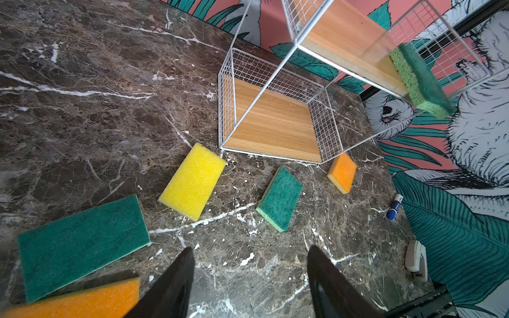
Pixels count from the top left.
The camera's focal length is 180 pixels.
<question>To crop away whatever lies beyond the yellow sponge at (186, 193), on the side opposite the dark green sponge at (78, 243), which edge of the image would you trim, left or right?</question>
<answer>right</answer>
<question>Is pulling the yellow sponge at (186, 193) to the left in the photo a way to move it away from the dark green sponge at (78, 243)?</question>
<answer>no</answer>
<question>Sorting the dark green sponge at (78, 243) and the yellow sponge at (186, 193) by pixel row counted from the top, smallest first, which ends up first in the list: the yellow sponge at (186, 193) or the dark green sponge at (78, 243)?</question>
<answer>the yellow sponge</answer>
